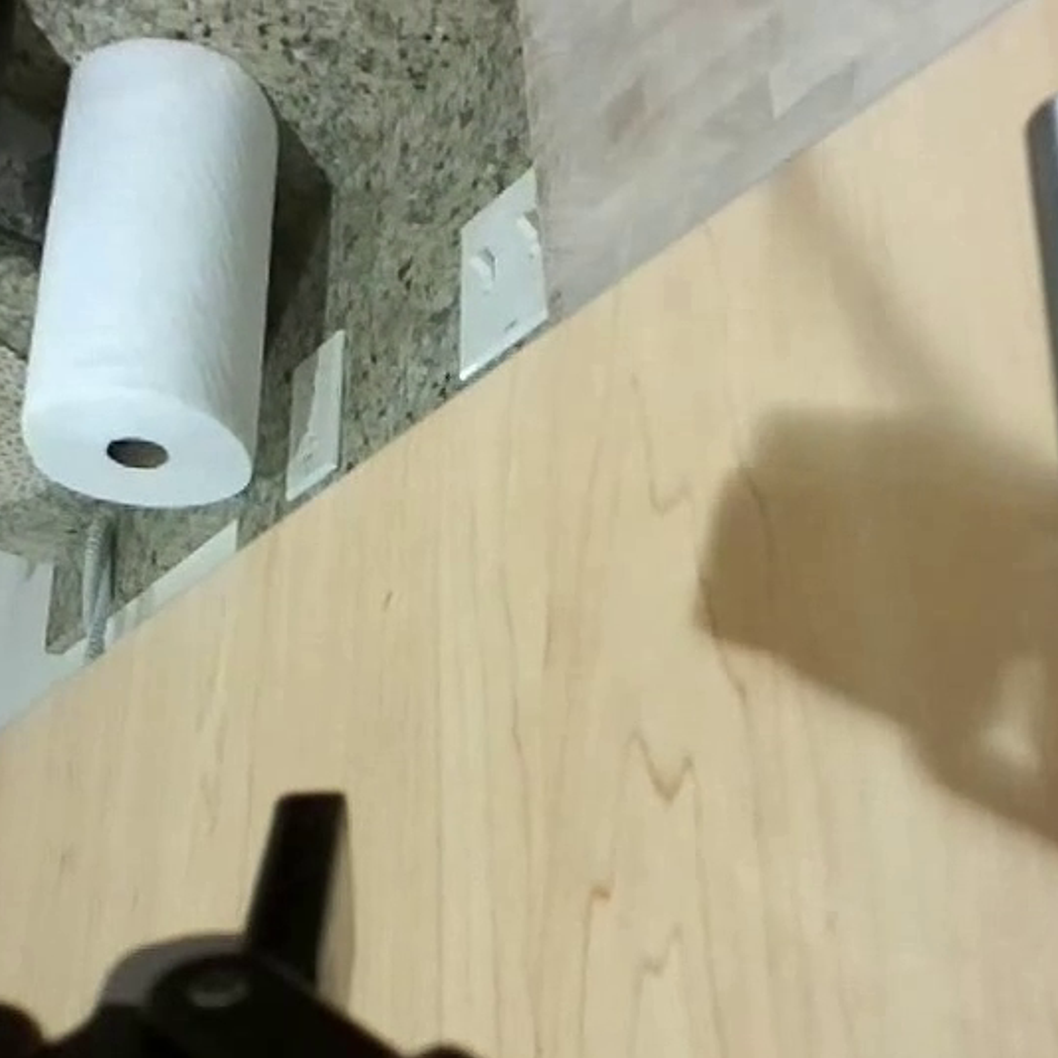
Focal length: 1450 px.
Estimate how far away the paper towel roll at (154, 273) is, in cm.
96.5
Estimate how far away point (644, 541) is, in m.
0.251
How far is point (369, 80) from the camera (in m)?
1.048
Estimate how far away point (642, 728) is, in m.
0.239
